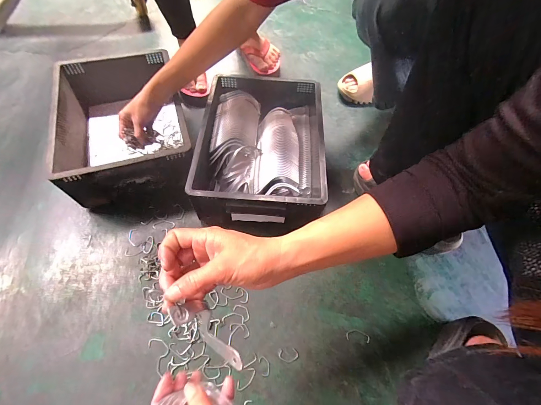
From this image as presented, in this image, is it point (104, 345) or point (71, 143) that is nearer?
point (104, 345)

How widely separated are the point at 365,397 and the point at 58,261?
1.916 ft

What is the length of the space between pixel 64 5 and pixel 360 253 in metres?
1.285

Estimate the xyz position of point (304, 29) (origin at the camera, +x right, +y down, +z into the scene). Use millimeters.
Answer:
(123, -618, 959)

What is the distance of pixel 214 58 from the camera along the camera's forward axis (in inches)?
21.02

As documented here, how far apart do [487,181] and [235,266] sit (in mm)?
231

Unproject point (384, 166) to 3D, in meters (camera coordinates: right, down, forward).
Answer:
(0.212, -0.067, 0.500)

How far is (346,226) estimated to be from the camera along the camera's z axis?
0.260 meters

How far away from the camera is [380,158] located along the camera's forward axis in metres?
0.508

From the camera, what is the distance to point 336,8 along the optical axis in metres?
1.033

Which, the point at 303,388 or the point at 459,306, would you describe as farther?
the point at 459,306

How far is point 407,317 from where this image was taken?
47.5 cm

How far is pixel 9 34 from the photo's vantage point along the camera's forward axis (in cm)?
81.9

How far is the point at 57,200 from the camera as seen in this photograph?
565mm

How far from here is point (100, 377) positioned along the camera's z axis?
16.53 inches

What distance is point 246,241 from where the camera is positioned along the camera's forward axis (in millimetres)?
252

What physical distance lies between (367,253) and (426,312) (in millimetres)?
315

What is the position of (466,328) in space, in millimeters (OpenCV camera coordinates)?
(321, 207, 442)

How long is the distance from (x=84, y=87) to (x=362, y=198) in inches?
27.67

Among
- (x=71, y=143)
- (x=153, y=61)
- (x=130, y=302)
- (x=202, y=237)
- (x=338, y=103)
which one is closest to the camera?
(x=202, y=237)

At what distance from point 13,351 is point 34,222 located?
0.236 m

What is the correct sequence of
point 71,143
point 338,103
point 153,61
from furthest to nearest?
point 338,103 > point 153,61 > point 71,143

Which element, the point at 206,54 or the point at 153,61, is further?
the point at 153,61
